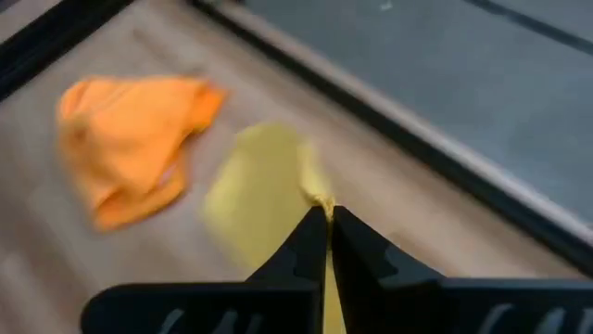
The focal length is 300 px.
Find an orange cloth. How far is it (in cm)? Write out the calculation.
Pixel: (128, 120)
Endpoints: (141, 80), (143, 216)
Size in the image = √((143 - 141)² + (216 - 80)²) = 136 px
Real size ≈ 15.7 cm
Depth = focal length · real size / size in the image = 300 · 15.7 / 136 = 34.6 cm
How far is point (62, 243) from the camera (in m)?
0.323
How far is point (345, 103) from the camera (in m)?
0.347
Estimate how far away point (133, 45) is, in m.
0.423
